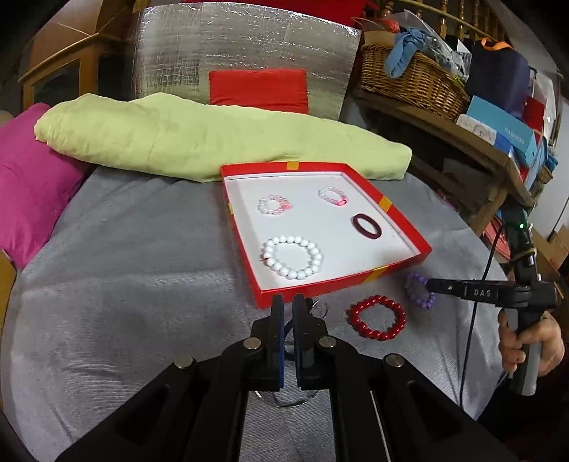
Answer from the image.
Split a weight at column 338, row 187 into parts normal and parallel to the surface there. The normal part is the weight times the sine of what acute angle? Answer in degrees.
90

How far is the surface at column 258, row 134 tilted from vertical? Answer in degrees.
65

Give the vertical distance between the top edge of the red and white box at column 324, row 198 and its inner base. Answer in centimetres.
2.3

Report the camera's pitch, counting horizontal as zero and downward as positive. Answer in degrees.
39

